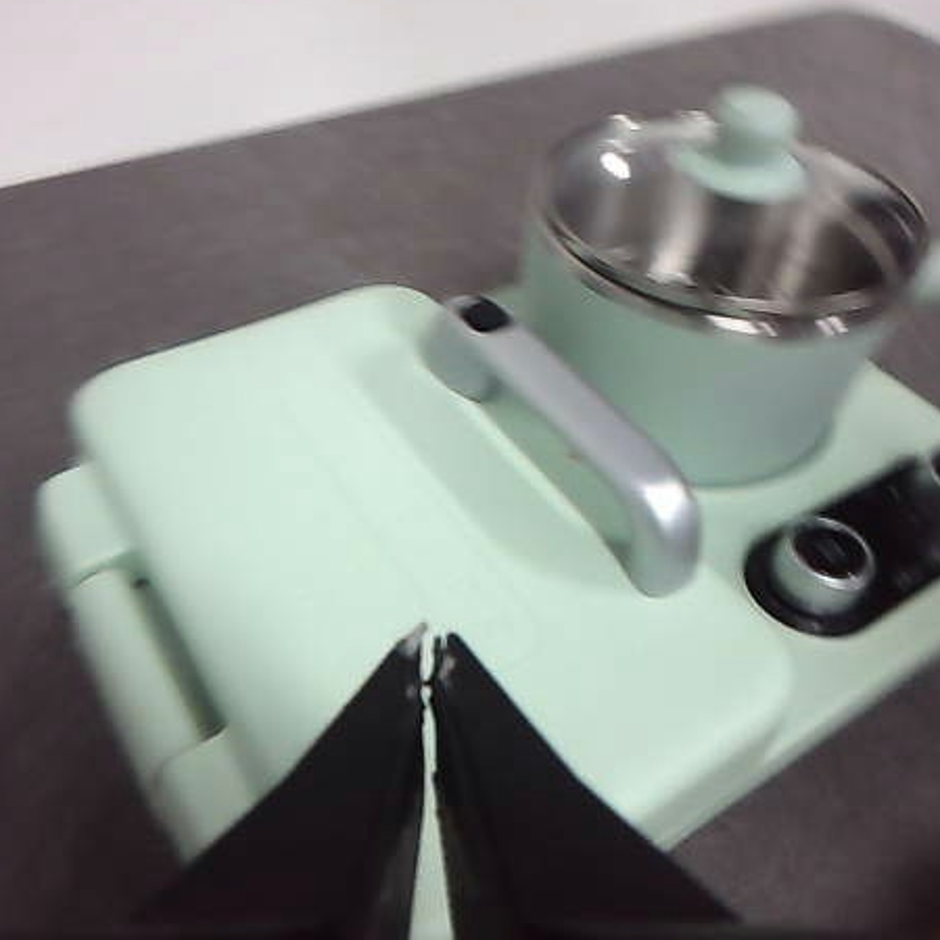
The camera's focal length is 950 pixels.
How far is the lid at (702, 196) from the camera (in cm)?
38.1
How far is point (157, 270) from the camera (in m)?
0.581
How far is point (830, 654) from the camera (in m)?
0.341
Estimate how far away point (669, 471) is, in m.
0.306
